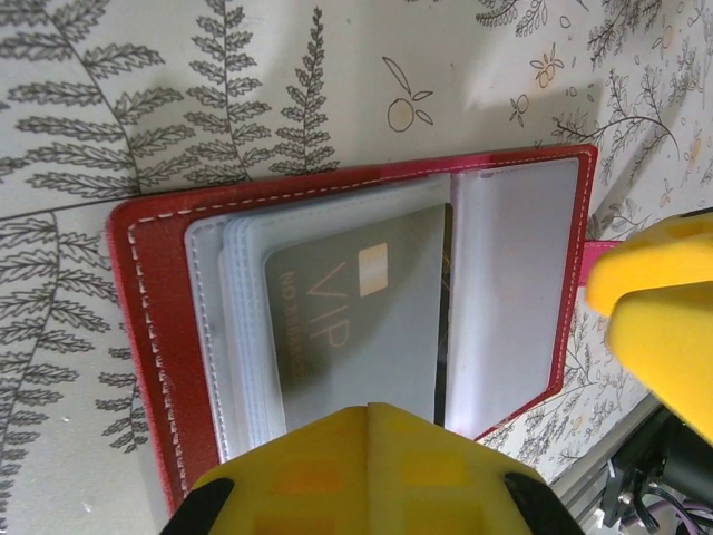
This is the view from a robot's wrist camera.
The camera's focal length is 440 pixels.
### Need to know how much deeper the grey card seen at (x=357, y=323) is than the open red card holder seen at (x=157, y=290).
~2.5 cm

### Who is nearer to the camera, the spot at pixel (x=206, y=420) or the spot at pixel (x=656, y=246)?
the spot at pixel (x=206, y=420)

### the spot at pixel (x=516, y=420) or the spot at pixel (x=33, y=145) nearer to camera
the spot at pixel (x=33, y=145)

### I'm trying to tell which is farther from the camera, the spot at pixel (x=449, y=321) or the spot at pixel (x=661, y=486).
the spot at pixel (x=661, y=486)

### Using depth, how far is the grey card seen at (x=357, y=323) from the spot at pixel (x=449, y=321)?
~4.1 cm

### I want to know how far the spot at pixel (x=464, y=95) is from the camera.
~11.8 cm

